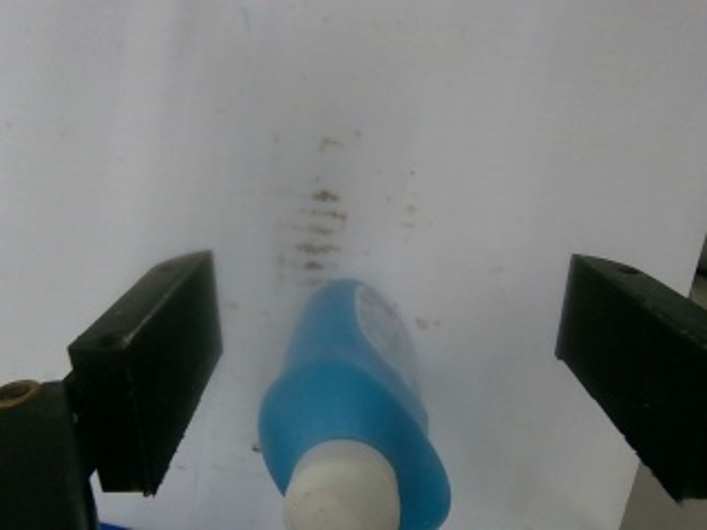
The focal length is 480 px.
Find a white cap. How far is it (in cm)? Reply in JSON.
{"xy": [341, 497], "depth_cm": 12.5}
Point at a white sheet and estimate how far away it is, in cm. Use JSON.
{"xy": [509, 126], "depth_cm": 29.2}
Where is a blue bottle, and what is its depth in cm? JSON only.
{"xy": [347, 449], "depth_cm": 13.7}
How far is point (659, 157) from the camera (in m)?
0.290
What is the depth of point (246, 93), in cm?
29.7
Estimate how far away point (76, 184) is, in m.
0.311
